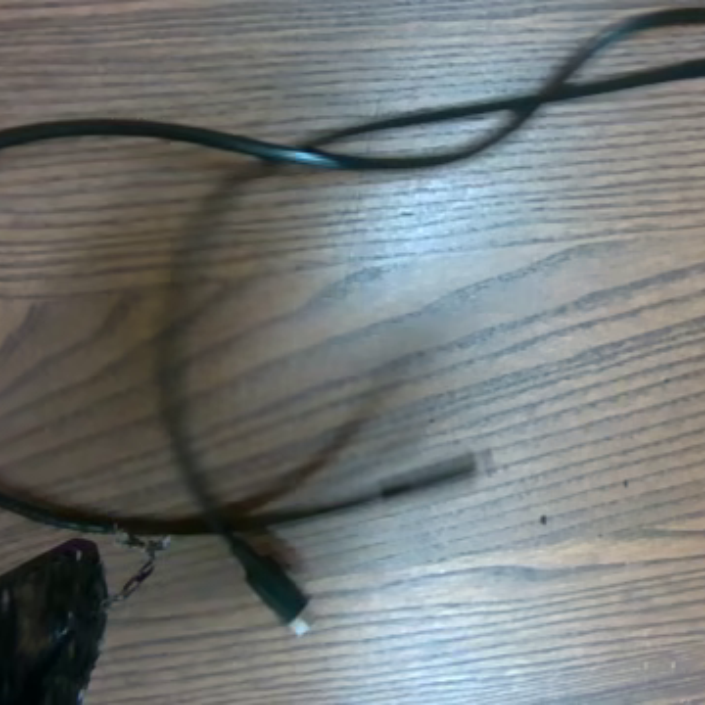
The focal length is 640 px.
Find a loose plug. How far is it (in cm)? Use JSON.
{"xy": [277, 592], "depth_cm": 24.4}
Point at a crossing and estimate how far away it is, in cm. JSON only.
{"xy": [535, 100], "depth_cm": 23.0}
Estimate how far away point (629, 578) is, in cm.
26.9
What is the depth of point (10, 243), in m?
0.21
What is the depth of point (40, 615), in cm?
7.8
